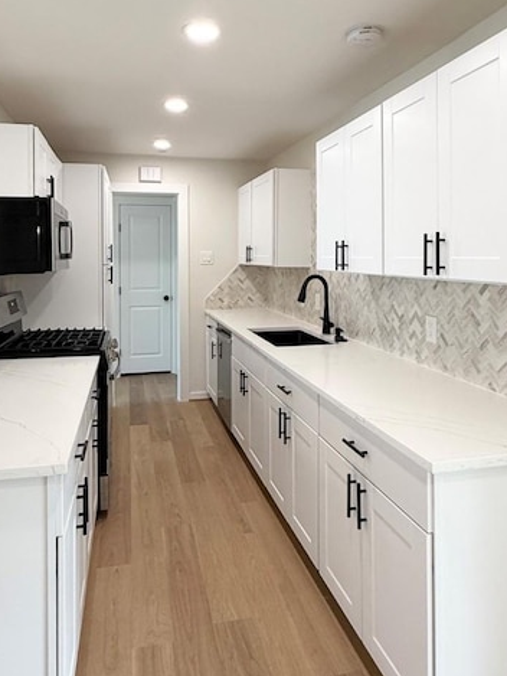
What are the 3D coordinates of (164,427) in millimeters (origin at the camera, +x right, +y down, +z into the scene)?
(-788, 727, 4483)

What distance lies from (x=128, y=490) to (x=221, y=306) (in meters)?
2.33

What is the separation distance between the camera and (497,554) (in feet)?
5.16

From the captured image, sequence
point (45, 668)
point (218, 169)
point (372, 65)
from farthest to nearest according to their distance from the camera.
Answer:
point (218, 169)
point (372, 65)
point (45, 668)

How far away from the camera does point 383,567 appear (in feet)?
5.84

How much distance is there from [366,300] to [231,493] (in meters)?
1.48

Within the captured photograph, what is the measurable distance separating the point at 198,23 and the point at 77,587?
7.31ft

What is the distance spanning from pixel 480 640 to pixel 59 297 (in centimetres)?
324

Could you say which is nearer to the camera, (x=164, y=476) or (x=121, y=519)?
(x=121, y=519)

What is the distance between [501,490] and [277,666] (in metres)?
1.07

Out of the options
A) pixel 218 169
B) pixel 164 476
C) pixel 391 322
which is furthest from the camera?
pixel 218 169

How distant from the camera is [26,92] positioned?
107 inches

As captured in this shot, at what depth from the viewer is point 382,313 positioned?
9.86ft

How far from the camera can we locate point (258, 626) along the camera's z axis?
2202 mm

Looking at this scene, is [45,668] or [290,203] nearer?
[45,668]

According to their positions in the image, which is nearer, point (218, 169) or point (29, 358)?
point (29, 358)

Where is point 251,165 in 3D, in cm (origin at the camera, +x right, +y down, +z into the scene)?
(-3, -188, 506)

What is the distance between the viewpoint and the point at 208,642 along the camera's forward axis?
83.2 inches

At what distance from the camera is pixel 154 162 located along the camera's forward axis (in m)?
4.77

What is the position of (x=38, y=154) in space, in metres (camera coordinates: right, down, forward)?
(-1.19, -1.02, 2.54)

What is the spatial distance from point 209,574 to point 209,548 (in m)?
0.21

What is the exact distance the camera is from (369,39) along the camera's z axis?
2051 millimetres

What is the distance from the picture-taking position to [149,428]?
4.45 metres
